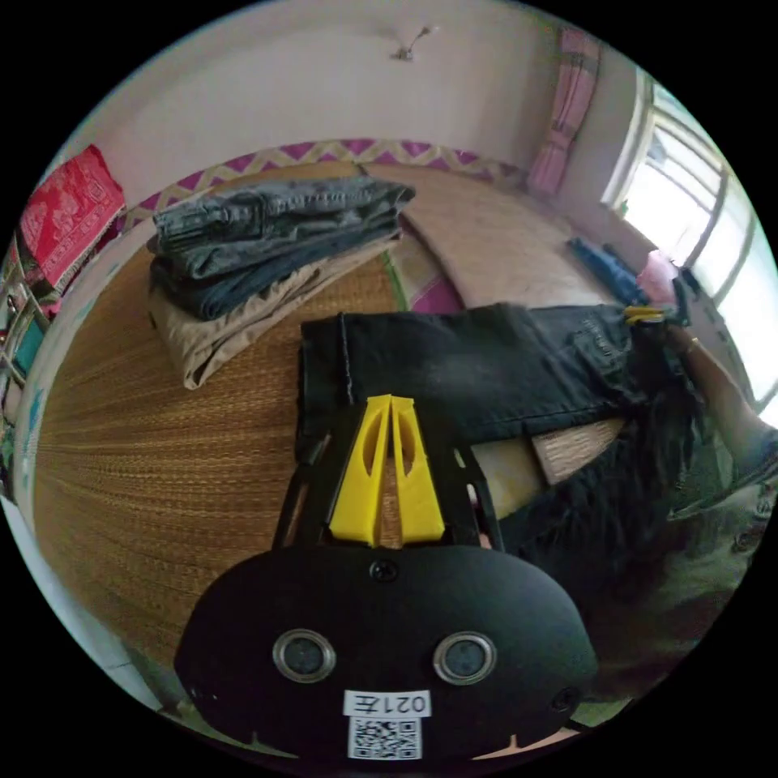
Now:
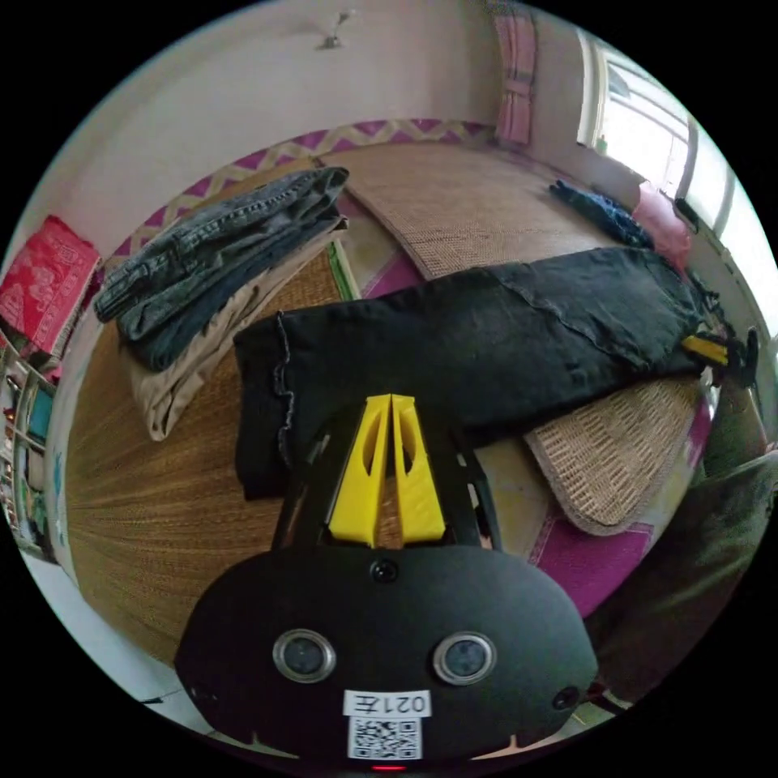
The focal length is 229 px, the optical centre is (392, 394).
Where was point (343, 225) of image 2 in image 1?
[397, 237]
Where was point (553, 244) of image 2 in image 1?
[568, 294]
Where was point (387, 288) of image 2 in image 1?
[430, 306]
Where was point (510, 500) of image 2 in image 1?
[520, 491]
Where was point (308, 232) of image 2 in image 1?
[369, 235]
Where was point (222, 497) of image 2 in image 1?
[259, 458]
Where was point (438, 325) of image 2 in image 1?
[476, 342]
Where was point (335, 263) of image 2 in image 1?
[390, 270]
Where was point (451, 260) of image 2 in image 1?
[486, 292]
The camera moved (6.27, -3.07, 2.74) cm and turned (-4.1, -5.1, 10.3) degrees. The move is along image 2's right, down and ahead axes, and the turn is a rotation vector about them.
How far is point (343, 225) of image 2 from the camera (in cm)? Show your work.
Match in image 1: (397, 237)
Lens distortion: too large to triangulate
Depth ≈ 29.1 cm
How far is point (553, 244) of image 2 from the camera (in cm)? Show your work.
Match in image 1: (568, 294)
Lens distortion: too large to triangulate
Depth ≈ 30.4 cm
